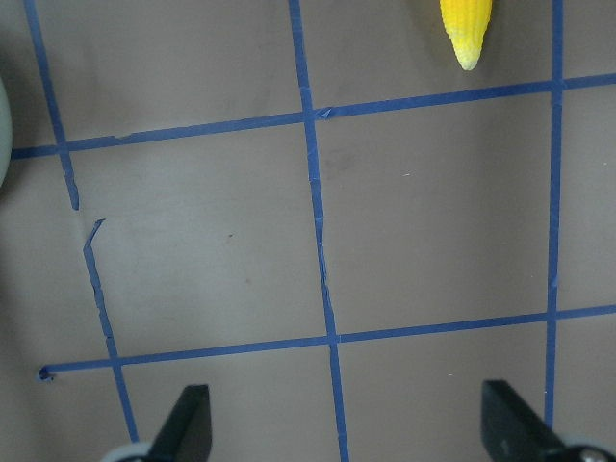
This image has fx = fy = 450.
Along the camera's viewing axis, the point at <27, 115> is 17 inches out.
From where the picture was taken, the point at <274, 338> is about 20 inches away.
From the viewpoint of this photo, the point at <330, 52> is 17 inches away.
In terms of distance to the camera, between the point at <43, 27> and the point at <196, 363> the larger belongs to the point at <196, 363>.
Comparing the point at <500, 74> and the point at <33, 410>, the smaller distance from the camera belongs to the point at <500, 74>.
The point at <330, 52> and the point at <33, 410> sit about 21 inches from each other.
